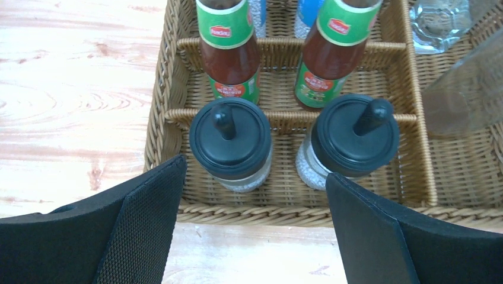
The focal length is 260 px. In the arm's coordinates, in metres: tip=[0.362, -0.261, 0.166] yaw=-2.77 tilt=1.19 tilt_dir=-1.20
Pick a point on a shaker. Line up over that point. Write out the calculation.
Shaker: at (229, 136)
Going straight down, the gripper lands at: (257, 201)
Offset right in the image ≈ -0.017 m
Offset up in the image ≈ 0.033 m
Image right, in the arm's axes = (cos(yaw), sin(yaw)) = (cos(-2.77), sin(-2.77)) = (-0.932, -0.363)
Image up, in the arm's axes = (-sin(yaw), cos(yaw)) = (0.363, -0.932)
Move = offset right × image right + offset up × image up = -0.017 × (-0.932, -0.363) + 0.033 × (0.363, -0.932) = (0.028, -0.025) m
Goal = tip + move = (0.362, -0.261) + (0.028, -0.025) = (0.390, -0.286) m
Distance to move = √(0.028² + (-0.025)²) = 0.038 m
Lined up already (within 0.02 m)? 0.038 ≥ 0.02, so no
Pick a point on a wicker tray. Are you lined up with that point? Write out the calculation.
Wicker tray: at (385, 85)
Going straight down, the gripper lands at: (257, 201)
Offset right in the image ≈ 0.159 m
Offset up in the image ≈ 0.145 m
Image right, in the arm's axes = (cos(yaw), sin(yaw)) = (cos(-2.77), sin(-2.77)) = (-0.932, -0.363)
Image up, in the arm's axes = (-sin(yaw), cos(yaw)) = (0.363, -0.932)
Move = offset right × image right + offset up × image up = 0.159 × (-0.932, -0.363) + 0.145 × (0.363, -0.932) = (-0.096, -0.193) m
Goal = tip + move = (0.362, -0.261) + (-0.096, -0.193) = (0.266, -0.454) m
Distance to move = √((-0.096)² + (-0.193)²) = 0.216 m
Lined up (within 0.02 m)? 0.216 ≥ 0.02, so no
